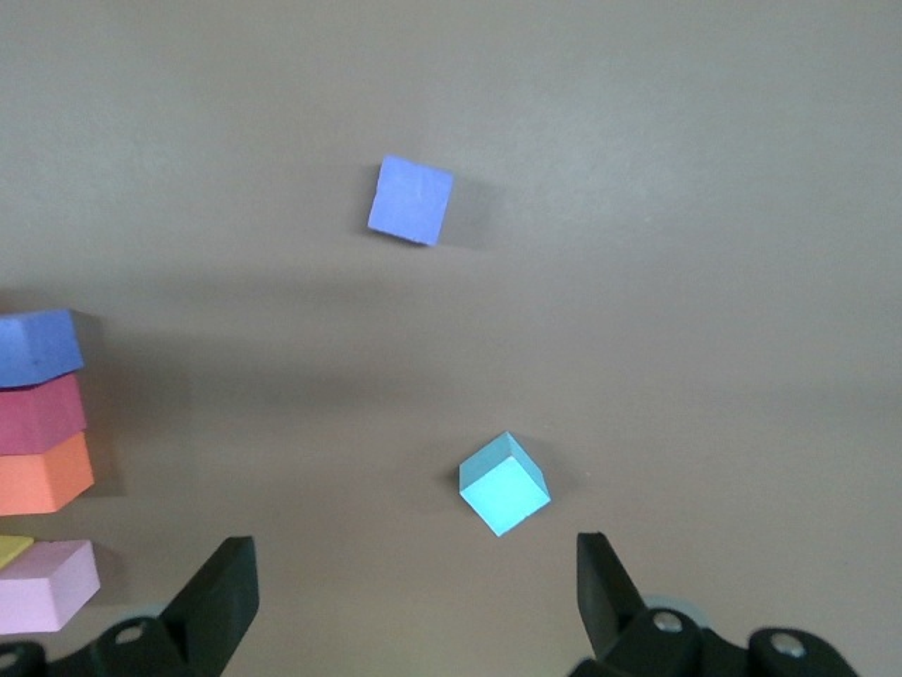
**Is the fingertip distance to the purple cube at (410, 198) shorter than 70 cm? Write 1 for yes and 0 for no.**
1

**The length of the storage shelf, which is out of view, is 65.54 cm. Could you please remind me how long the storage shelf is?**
The storage shelf is 65.54 cm long.

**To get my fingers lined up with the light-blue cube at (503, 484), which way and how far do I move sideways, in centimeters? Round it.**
6 cm right, roughly.

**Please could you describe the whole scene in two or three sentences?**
Several coloured blocks rest on a plain greyish surface, with two of them standing apart from the others and the rest grouped along the left edge. The dark fingers of a gripper reach in from the bottom of the photo. Soft shadows fall across the surface around the blocks.

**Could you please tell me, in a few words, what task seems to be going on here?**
Picking up or arranging coloured blocks

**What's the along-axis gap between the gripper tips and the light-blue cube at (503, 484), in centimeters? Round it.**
That'd be 32 cm.

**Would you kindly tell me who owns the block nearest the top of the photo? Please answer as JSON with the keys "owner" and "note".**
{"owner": null, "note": "The photo can't show who owns this block, so I can't tell."}

